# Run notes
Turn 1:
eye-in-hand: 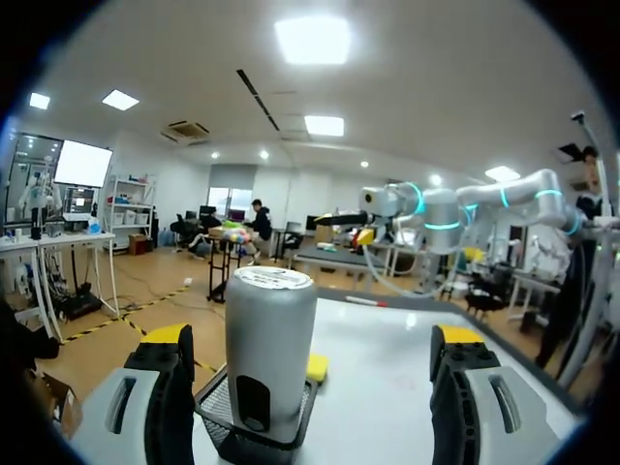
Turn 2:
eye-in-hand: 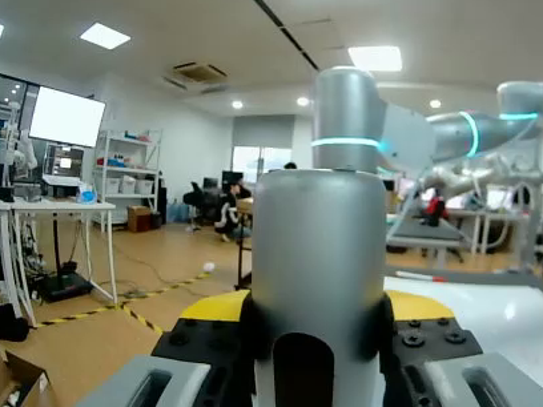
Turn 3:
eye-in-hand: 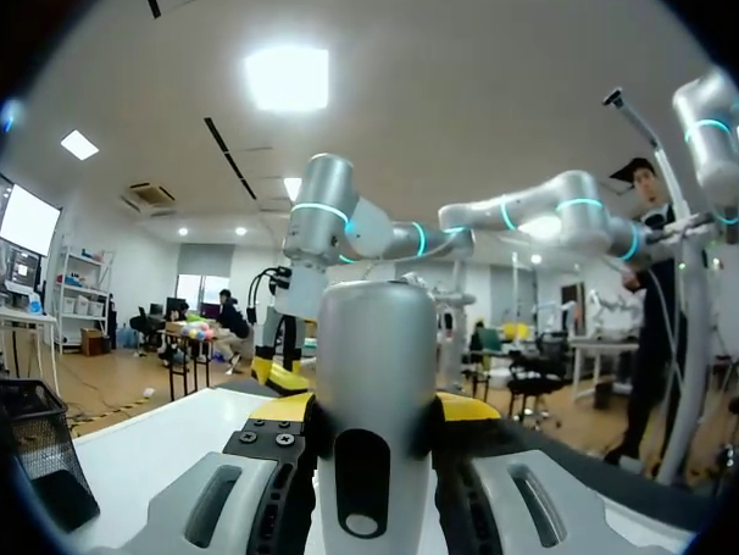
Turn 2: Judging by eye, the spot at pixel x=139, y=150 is 4.6 metres from the camera.
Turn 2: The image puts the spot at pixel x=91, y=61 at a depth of 3.4 metres.
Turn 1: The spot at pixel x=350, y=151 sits 3.8 metres from the camera.
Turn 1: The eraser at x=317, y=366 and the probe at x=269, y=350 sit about 0.2 metres from each other.
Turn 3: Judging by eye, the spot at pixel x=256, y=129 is 2.0 metres from the camera.
